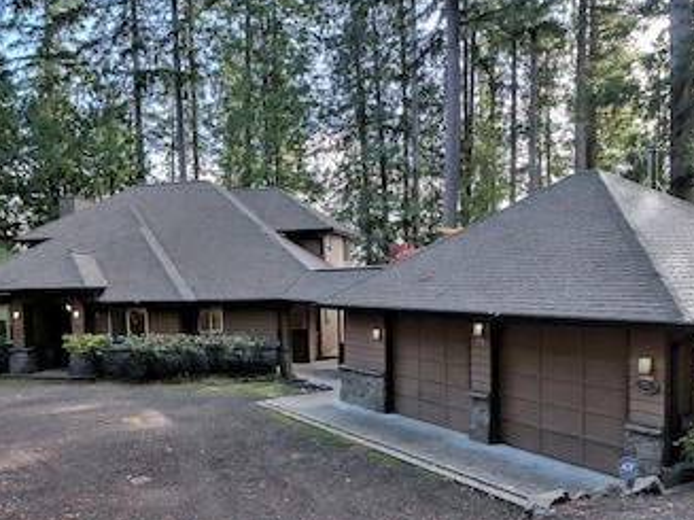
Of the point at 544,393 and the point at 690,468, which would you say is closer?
the point at 690,468

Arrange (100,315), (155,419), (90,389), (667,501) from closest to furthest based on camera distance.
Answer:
(667,501)
(155,419)
(90,389)
(100,315)

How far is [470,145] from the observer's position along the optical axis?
2601 centimetres

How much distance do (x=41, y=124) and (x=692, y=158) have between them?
85.8ft

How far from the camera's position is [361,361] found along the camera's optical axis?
13.1 metres

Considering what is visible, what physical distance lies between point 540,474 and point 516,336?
230 cm

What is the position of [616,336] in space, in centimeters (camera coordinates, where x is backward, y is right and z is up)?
(-836, 358, -107)

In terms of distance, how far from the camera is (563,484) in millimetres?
7825

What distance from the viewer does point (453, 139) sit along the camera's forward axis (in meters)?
17.7

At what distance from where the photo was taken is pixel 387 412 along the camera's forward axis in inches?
485

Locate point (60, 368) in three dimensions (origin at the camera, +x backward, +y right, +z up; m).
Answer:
(-18.69, -9.37, -3.55)

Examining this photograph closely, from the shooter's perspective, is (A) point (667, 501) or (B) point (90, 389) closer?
(A) point (667, 501)

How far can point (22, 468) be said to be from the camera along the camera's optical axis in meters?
8.38

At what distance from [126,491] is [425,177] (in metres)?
22.7

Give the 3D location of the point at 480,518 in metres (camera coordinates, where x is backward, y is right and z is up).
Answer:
(-6.69, 1.49, -2.94)

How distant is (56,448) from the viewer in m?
9.42

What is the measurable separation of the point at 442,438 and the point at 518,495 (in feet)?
9.79

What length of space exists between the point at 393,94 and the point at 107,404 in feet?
62.2

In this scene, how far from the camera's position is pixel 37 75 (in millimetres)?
29316

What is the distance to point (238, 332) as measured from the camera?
18347 mm

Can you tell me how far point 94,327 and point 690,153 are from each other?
651 inches

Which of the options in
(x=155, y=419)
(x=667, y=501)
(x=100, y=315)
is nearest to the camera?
(x=667, y=501)

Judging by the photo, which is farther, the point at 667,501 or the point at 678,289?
the point at 678,289
